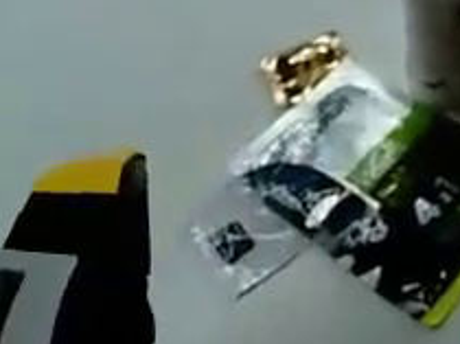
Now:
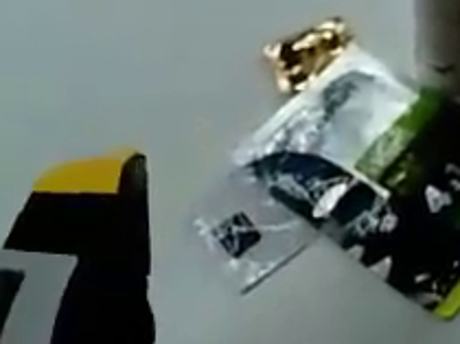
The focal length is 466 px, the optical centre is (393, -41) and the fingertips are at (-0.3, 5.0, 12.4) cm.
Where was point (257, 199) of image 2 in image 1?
[251, 208]
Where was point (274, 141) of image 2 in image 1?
[270, 152]
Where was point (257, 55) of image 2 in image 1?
[254, 68]
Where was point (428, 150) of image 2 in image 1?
[418, 163]
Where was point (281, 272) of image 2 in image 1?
[274, 279]
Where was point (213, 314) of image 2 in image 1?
[208, 318]
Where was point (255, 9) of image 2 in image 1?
[252, 23]
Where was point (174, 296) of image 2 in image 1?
[172, 299]
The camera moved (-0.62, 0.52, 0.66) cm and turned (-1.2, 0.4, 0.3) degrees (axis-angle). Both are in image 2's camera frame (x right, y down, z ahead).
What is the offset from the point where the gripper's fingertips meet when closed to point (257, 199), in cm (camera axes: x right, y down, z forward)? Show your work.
Match in image 1: (251, 208)
Lens distortion: too large to triangulate
Depth by eye ≈ 23.3 cm
Right of the camera ≈ -7.8 cm
Down from the camera ≈ 13.8 cm
From the fingertips = (right, down, depth) - fingertips = (-7.8, 13.8, 23.3) - (-0.3, 5.0, 12.4) = (-7.5, 8.8, 10.9) cm
If I closed now, would that point be between the fingertips? no
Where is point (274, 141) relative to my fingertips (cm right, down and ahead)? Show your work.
Match in image 1: (270, 152)
Lens distortion: too large to triangulate
Depth by eye ≈ 26.4 cm
Right of the camera ≈ -7.3 cm
Down from the camera ≈ 11.2 cm
From the fingertips = (right, down, depth) - fingertips = (-7.3, 11.2, 26.4) - (-0.3, 5.0, 12.4) = (-7.0, 6.2, 14.0) cm
If I closed now, would that point be between the fingertips? no
